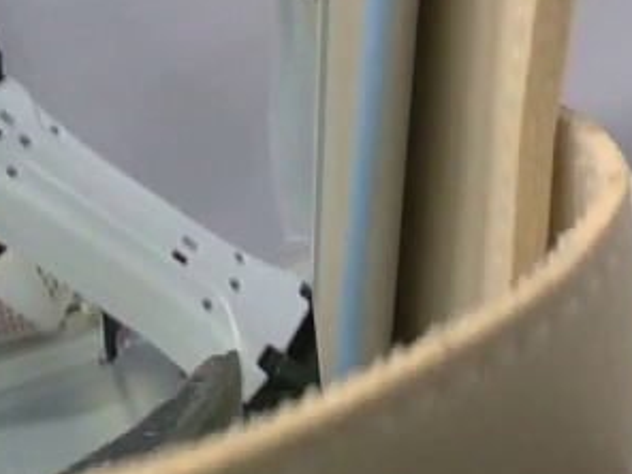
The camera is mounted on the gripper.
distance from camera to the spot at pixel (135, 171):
79.3cm.
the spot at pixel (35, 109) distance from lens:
45.2cm.
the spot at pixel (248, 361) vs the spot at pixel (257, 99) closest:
The spot at pixel (248, 361).
